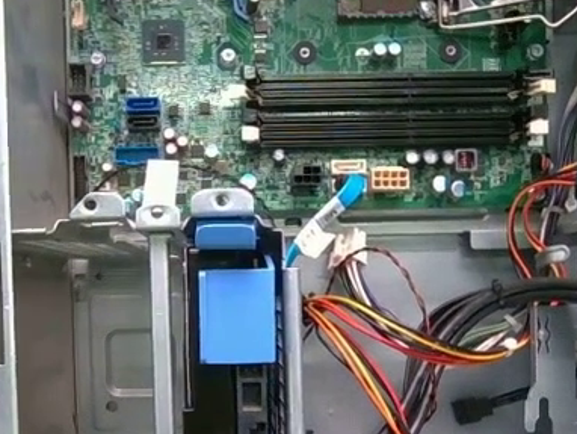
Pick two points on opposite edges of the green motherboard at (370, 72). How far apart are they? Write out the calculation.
Physical size ≈ 23.6 cm
Edges: (70, 72), (539, 72)
Size in the image = 539 − 70 = 469 px
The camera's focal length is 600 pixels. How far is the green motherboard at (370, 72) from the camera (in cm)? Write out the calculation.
Depth = focal length × physical size / size in the image = 600 × 23.6 / 469 = 30.2 cm
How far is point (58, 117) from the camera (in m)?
0.293
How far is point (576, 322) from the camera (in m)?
0.269
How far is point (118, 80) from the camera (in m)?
0.302
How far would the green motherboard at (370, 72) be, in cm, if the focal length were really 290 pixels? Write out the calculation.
Depth = focal length × physical size / size in the image = 290 × 23.6 / 469 = 14.6 cm
